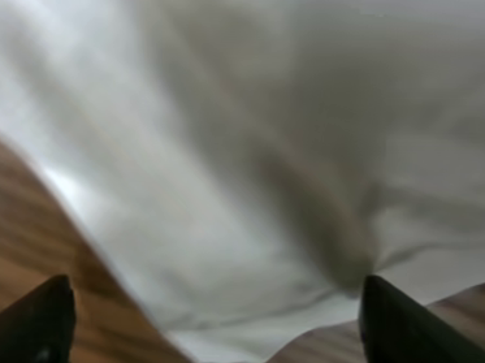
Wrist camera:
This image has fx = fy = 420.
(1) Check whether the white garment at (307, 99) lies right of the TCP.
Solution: Yes
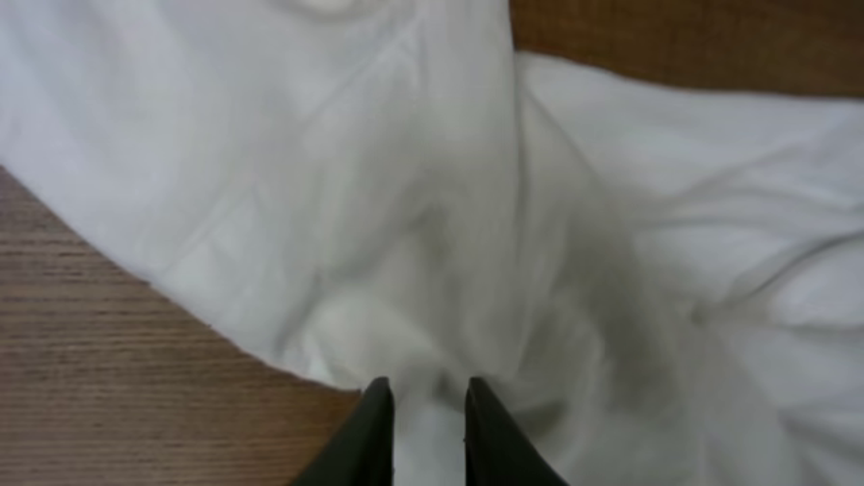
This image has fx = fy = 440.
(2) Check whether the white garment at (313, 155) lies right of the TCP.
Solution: No
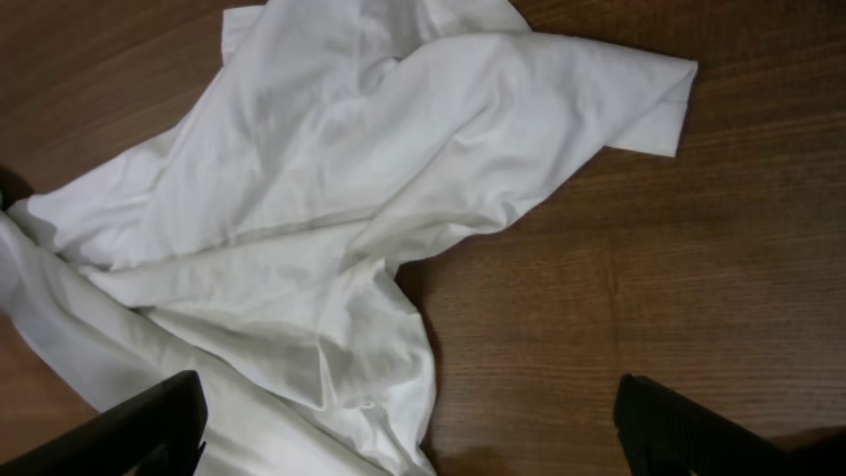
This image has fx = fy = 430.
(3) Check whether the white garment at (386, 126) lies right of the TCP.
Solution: No
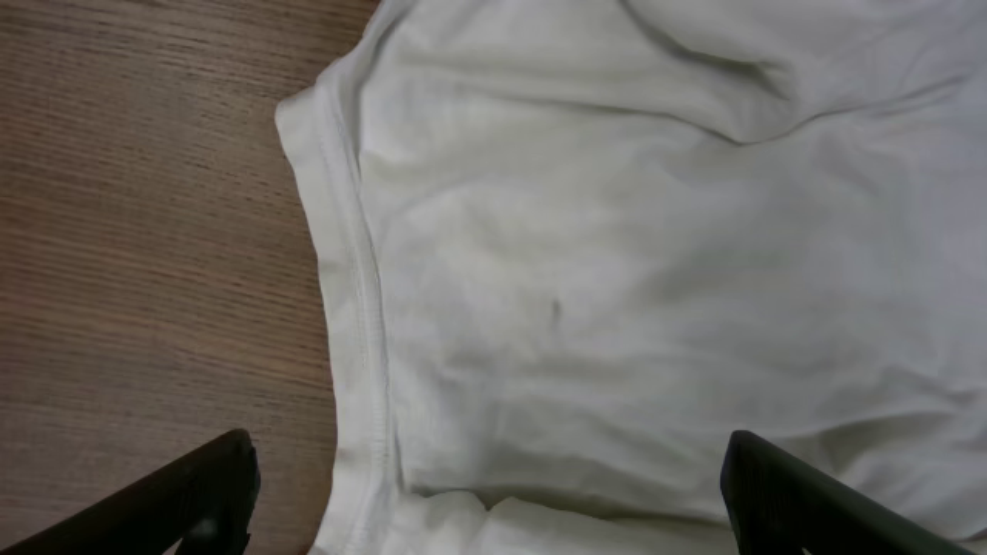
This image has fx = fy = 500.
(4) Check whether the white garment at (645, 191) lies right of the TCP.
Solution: Yes
